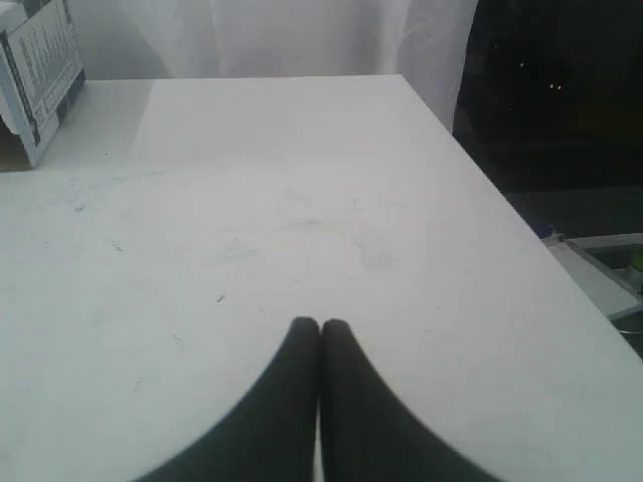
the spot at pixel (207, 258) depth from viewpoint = 14.4 in
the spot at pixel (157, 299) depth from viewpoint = 13.0 in
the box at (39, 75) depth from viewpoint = 18.4 in
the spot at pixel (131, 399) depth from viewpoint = 10.6 in
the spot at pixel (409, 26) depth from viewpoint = 28.9 in
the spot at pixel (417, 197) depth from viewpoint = 17.4 in
